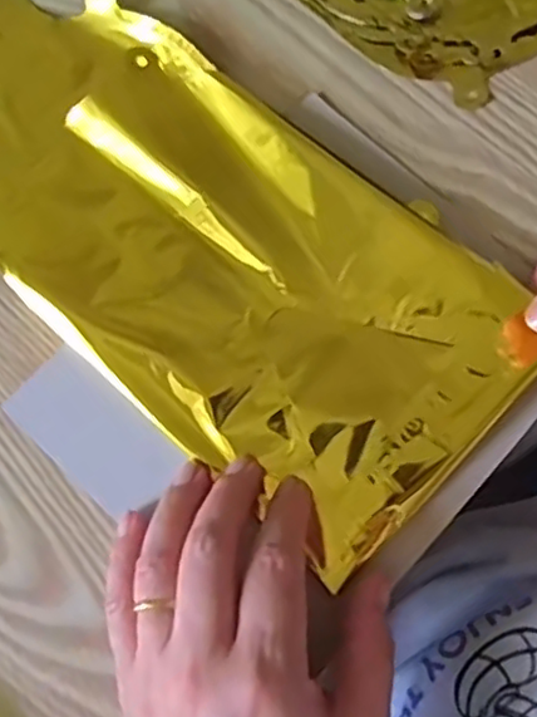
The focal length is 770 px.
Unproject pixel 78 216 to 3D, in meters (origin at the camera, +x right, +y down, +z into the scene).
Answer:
(-0.082, -0.061, 0.334)

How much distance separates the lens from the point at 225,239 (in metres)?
0.33

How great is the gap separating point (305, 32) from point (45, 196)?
0.14m

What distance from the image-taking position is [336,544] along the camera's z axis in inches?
11.80

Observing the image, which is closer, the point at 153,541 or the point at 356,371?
the point at 153,541

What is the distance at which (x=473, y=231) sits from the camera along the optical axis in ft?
1.08

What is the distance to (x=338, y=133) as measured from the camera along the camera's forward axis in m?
0.34

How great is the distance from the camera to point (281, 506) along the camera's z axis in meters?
0.29

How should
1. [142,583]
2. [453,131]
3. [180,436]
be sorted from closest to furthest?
[142,583]
[180,436]
[453,131]

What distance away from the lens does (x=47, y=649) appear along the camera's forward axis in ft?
0.97

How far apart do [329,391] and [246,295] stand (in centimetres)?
5.3

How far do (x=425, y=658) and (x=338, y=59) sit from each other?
0.27 meters

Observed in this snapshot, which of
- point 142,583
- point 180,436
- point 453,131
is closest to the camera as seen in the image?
point 142,583

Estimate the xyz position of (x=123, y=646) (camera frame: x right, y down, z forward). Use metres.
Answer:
(-0.052, 0.103, 0.275)

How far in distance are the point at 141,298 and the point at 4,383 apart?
0.07 m

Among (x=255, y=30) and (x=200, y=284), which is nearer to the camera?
(x=200, y=284)

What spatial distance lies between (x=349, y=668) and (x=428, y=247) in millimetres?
165

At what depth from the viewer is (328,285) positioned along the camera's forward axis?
32.0 centimetres

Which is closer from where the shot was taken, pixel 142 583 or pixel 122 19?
pixel 142 583

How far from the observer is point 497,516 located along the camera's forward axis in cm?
43.3

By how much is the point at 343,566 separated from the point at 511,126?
0.20 m

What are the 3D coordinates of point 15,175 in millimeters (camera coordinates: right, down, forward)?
(-112, -81, 340)

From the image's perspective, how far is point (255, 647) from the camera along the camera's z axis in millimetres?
244
